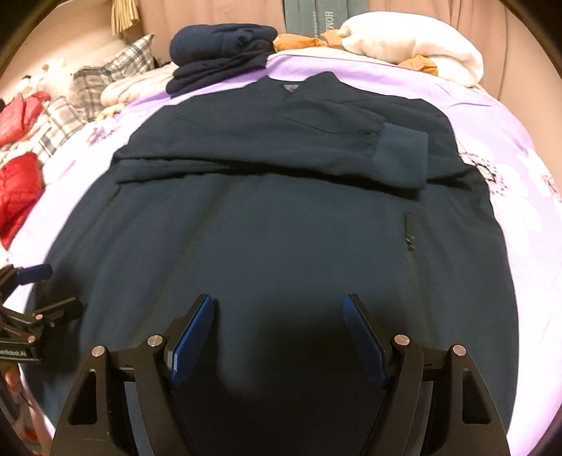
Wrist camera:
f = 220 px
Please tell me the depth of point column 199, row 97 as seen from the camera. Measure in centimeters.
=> About 37.1 centimetres.
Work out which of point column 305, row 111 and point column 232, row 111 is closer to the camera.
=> Point column 305, row 111.
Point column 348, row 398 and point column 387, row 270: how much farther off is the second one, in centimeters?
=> About 3.9 centimetres.
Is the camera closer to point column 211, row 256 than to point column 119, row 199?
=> Yes.
